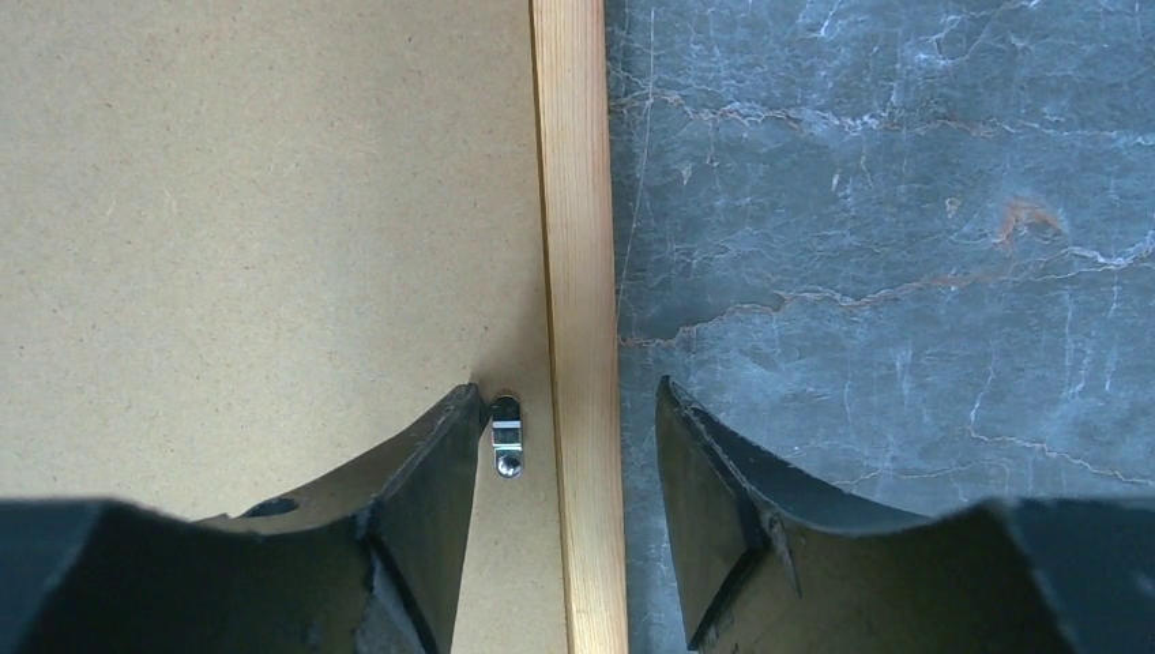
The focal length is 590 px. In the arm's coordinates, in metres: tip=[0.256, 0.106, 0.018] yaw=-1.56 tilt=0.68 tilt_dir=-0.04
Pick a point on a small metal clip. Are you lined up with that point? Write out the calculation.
Small metal clip: at (503, 408)
Spot straight below the gripper: (568, 395)
Gap right in the image ≈ -0.017 m
Gap up in the image ≈ -0.005 m
Image right, in the arm's axes = (cos(yaw), sin(yaw)) = (cos(-1.56), sin(-1.56)) = (0.011, -1.000)
Image up, in the arm's axes = (-sin(yaw), cos(yaw)) = (1.000, 0.011)
Move = gap right · image right + gap up · image up = -0.017 · (0.011, -1.000) + (-0.005) · (1.000, 0.011) = (-0.005, 0.017) m
New position = tip + move = (0.256, 0.106) + (-0.005, 0.017) = (0.251, 0.123) m
Length of the move = √((-0.005)² + 0.017²) = 0.018 m
Lined up (within 0.02 m)? 0.018 < 0.02, so yes
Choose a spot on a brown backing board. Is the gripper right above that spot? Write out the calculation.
Brown backing board: at (274, 265)
Spot straight below the gripper: (568, 395)
Gap right in the image ≈ -0.076 m
Gap up in the image ≈ 0.033 m
Image right, in the arm's axes = (cos(yaw), sin(yaw)) = (cos(-1.56), sin(-1.56)) = (0.011, -1.000)
Image up, in the arm's axes = (-sin(yaw), cos(yaw)) = (1.000, 0.011)
Move = gap right · image right + gap up · image up = -0.076 · (0.011, -1.000) + 0.033 · (1.000, 0.011) = (0.032, 0.076) m
New position = tip + move = (0.256, 0.106) + (0.032, 0.076) = (0.288, 0.182) m
Length of the move = √(0.032² + 0.076²) = 0.082 m
Lined up (within 0.02 m)? 0.082 ≥ 0.02, so no
